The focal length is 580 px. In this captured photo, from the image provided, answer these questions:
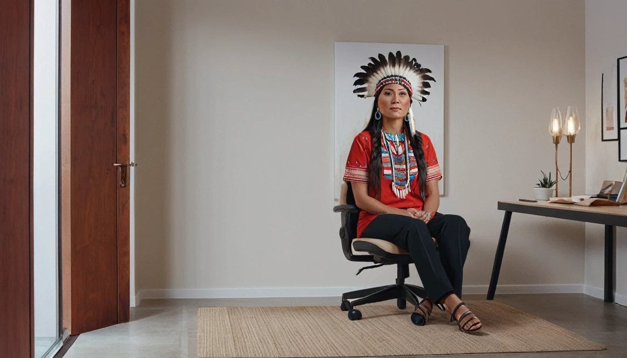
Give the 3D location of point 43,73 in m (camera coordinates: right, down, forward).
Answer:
(-1.12, -0.44, 2.40)

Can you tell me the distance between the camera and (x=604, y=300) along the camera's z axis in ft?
12.1

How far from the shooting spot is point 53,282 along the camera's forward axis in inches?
101

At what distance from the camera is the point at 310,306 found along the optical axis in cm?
335

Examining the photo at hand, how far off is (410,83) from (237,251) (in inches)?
64.0

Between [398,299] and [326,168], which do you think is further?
[326,168]

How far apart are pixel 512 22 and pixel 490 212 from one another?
133 centimetres

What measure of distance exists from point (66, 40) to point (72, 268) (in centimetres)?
106

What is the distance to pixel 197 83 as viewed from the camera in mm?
3742

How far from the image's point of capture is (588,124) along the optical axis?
4.03 metres

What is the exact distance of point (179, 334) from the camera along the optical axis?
274 centimetres

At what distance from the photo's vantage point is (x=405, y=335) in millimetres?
2637

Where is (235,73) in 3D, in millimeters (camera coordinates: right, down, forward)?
(-512, -689, 3777)

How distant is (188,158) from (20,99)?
6.45 feet

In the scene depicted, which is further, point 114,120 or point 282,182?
point 282,182

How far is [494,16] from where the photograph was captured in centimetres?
400

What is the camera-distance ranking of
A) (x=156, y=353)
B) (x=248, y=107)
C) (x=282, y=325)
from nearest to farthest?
(x=156, y=353)
(x=282, y=325)
(x=248, y=107)

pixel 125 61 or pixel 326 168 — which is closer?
pixel 125 61

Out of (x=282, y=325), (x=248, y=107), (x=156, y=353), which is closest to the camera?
(x=156, y=353)

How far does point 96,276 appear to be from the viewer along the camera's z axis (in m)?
2.86

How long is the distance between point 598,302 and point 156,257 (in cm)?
283

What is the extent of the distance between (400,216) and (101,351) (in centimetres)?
149

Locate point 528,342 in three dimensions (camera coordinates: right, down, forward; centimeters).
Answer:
(95, 72, 254)
